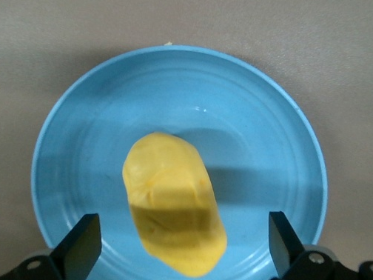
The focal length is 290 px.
<question>In the eye-in-hand camera, how far vertically is the potato at (x=174, y=204) from the gripper's approach line?</question>
<answer>Around 0.011 metres up, I think.</answer>
<question>Determine the left-right offset of the potato at (x=174, y=204) from the fingertips.</question>
<answer>Close to 0.005 metres to the left.</answer>
